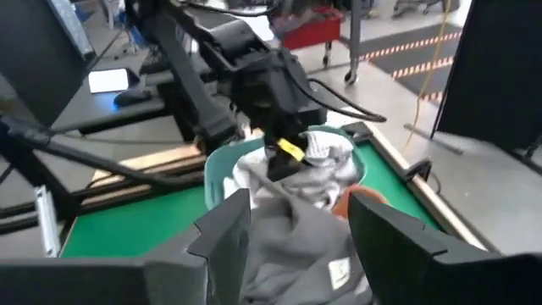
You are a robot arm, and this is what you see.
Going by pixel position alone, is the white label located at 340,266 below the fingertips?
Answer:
yes
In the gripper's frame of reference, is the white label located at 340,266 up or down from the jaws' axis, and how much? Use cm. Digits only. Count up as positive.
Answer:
-17.8
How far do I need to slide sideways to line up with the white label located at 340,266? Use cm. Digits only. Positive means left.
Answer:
-6.5
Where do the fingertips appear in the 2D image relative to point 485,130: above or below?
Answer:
below
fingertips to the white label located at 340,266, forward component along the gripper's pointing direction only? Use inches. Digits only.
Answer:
6.1
